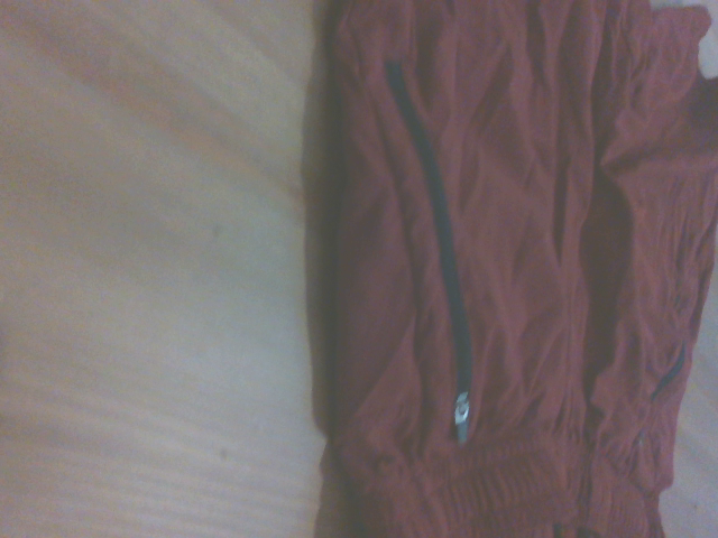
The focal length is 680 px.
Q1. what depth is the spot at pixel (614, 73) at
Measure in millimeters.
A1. Estimated at 409 mm.

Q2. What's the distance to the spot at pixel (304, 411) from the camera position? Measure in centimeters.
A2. 25.3 cm from the camera.

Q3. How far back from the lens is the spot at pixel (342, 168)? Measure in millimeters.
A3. Roughly 264 mm from the viewpoint.

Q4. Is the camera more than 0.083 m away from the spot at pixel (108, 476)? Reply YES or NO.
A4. YES

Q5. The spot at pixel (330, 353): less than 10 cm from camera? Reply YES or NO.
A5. NO

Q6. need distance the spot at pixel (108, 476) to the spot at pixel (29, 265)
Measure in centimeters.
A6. Just about 6.5 cm.

